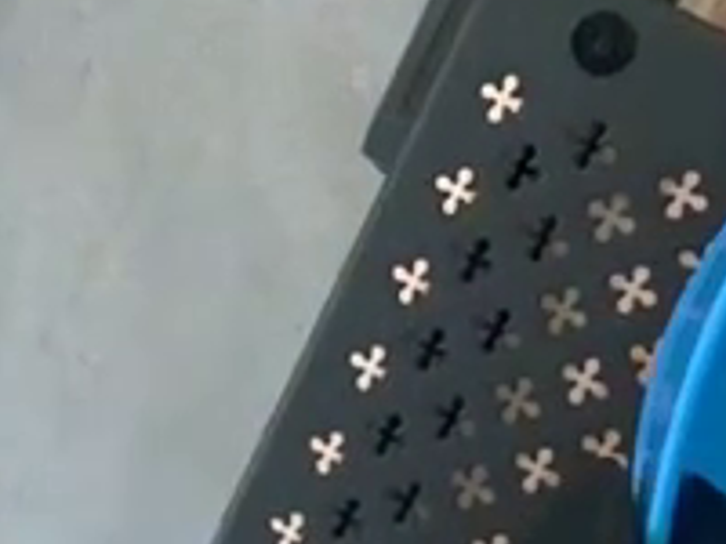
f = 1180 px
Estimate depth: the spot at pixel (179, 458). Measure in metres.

1.388

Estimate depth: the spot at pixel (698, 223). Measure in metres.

0.168

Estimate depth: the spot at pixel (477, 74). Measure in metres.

0.183

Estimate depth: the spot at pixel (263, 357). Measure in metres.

1.334

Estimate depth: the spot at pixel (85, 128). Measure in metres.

1.435

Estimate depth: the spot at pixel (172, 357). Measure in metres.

1.387

